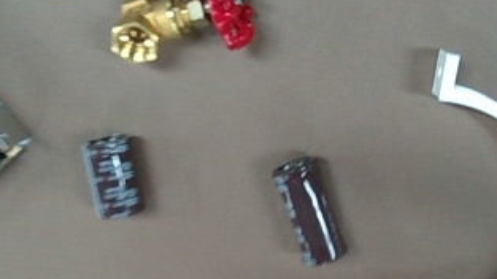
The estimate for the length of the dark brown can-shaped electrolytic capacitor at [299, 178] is 2.6 inches.
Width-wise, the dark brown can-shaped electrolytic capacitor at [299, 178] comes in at 1.0 inches.
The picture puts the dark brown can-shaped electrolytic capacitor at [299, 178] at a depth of 14.3 inches.
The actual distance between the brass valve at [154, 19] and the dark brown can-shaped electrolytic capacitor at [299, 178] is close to 4.7 inches.
